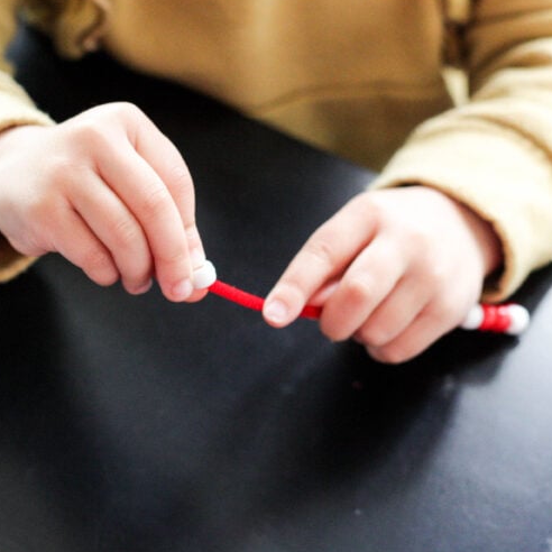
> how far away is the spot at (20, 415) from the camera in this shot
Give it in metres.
Approx. 0.457 m.
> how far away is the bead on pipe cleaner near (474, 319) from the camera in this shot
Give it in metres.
Approx. 0.482 m.
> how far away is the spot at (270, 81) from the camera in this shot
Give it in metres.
Approx. 0.616 m.
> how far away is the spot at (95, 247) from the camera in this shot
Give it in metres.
Approx. 0.459 m.
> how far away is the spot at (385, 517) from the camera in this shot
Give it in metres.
Approx. 0.441 m.
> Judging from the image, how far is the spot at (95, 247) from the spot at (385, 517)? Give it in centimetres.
Approx. 11.9 cm.
